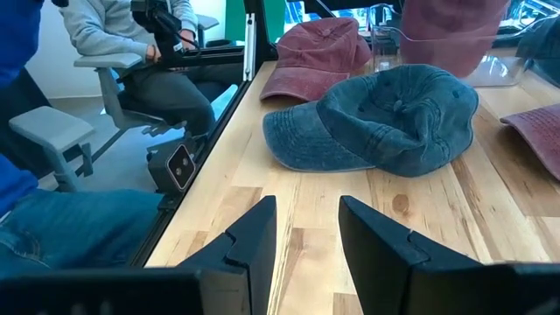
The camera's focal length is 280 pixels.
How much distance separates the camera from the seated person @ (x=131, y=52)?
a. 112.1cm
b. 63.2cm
a

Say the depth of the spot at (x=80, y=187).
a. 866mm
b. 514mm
a

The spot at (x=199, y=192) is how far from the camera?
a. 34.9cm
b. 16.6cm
a

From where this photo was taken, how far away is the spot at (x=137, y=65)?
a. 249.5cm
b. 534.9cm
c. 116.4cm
c

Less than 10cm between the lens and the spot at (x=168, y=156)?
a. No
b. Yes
a

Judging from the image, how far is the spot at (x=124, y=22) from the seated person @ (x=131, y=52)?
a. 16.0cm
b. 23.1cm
a

